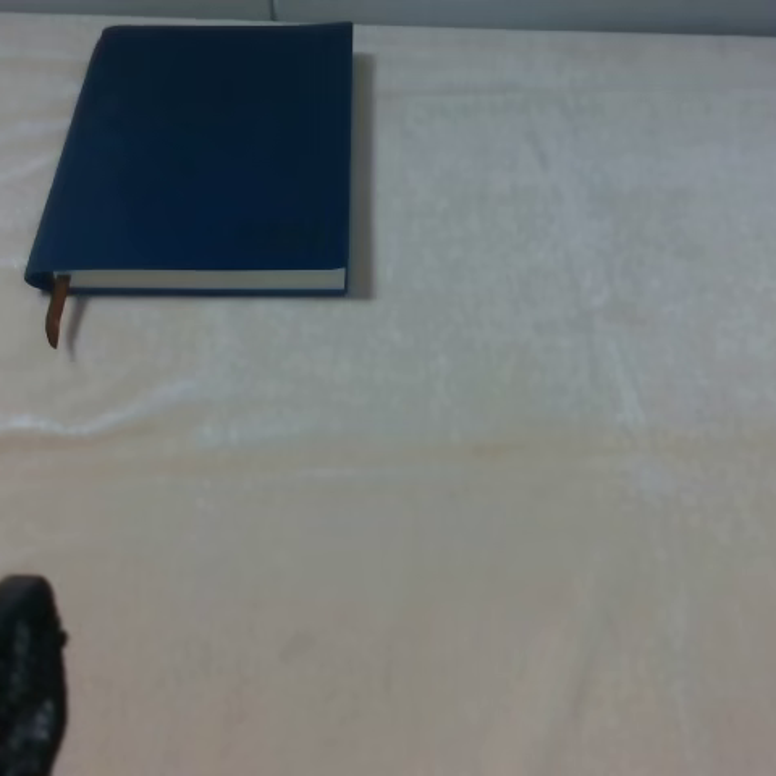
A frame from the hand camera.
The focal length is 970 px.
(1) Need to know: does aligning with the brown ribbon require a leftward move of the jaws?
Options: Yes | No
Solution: Yes
